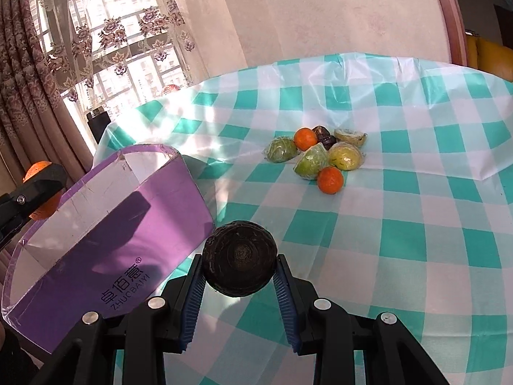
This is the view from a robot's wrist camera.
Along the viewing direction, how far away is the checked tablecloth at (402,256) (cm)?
18.2cm
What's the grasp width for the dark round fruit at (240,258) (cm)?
3.7cm
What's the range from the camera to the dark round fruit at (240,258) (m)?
0.108m
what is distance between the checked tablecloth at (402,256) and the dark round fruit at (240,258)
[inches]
7.3in
